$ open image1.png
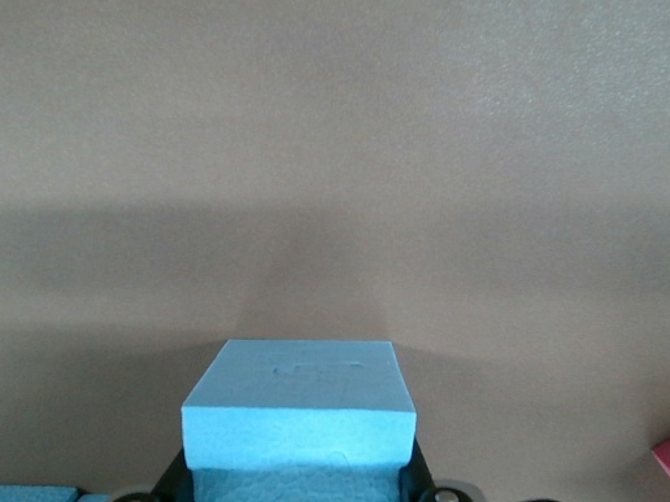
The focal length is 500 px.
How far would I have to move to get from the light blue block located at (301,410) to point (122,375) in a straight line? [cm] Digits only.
10
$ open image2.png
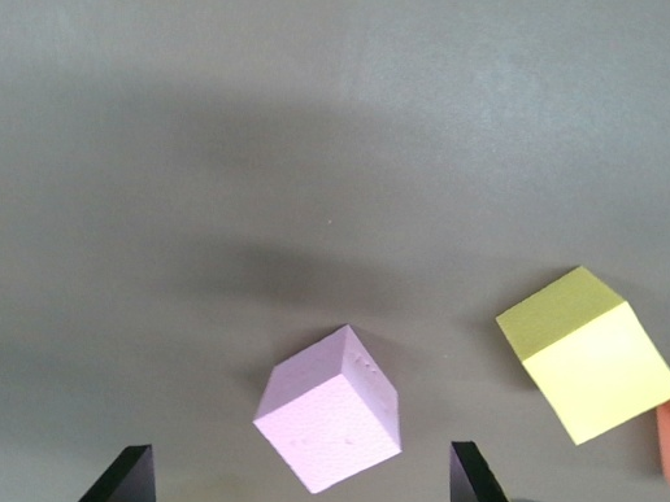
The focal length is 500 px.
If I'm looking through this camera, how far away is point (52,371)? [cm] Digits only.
35
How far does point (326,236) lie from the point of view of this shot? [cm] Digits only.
31
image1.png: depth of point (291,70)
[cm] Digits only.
16
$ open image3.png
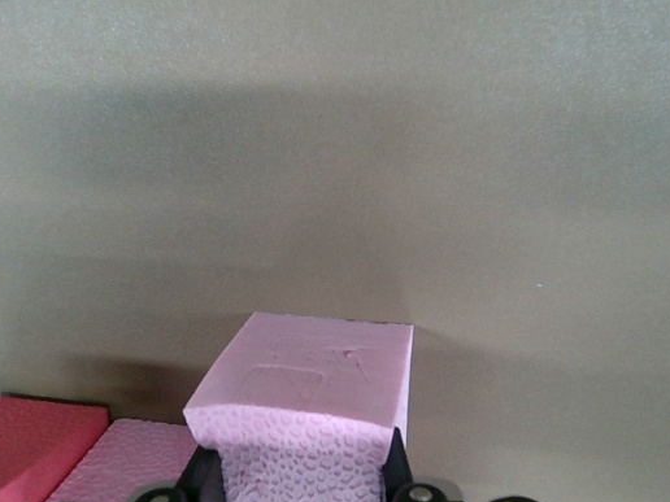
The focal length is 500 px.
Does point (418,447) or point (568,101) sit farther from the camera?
point (418,447)
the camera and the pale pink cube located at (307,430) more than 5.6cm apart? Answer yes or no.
yes
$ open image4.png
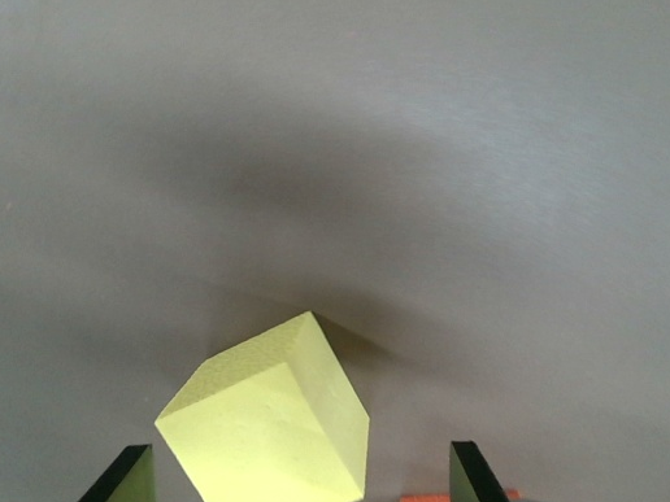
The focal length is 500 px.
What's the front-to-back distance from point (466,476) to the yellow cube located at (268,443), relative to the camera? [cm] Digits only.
6
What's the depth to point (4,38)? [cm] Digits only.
22
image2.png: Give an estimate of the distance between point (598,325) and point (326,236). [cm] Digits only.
16
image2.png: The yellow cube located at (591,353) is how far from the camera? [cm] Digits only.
26
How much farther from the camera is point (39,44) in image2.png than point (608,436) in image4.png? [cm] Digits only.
6
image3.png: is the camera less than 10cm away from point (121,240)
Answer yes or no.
no
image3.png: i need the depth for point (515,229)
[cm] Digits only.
16
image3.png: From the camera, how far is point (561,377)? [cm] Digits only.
18
